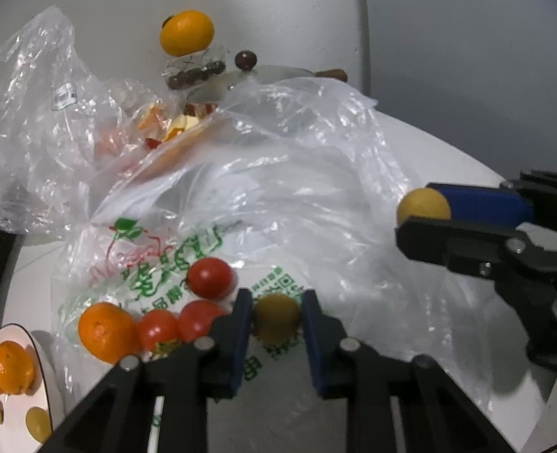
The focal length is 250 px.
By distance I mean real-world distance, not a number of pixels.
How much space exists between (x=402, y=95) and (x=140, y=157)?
1.617 ft

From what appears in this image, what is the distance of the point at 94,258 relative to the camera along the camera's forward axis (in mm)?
146

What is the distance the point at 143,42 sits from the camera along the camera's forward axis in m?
0.347

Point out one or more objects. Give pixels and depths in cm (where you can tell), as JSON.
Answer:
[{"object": "printed plastic bag", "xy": [195, 257]}, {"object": "orange", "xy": [105, 336], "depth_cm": 10.2}, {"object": "small yellow fruit", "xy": [277, 316], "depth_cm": 11.3}, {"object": "white plate", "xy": [12, 428]}]

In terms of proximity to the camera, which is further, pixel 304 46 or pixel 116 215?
pixel 304 46

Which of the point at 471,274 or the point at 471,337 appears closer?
the point at 471,274

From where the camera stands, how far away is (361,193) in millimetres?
146

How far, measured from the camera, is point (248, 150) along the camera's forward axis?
0.502 feet

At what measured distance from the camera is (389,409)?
46 millimetres

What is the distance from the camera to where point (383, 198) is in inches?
5.29

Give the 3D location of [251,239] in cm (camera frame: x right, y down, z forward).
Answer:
(-2.0, 1.0, 18.0)

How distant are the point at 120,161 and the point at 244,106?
6.47 inches

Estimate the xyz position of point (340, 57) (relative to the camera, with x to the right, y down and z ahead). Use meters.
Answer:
(0.188, -0.514, 0.613)

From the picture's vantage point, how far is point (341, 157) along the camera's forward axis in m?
0.151

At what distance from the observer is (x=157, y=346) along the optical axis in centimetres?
11.3

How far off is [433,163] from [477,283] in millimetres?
153

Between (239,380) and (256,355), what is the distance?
0.056 metres
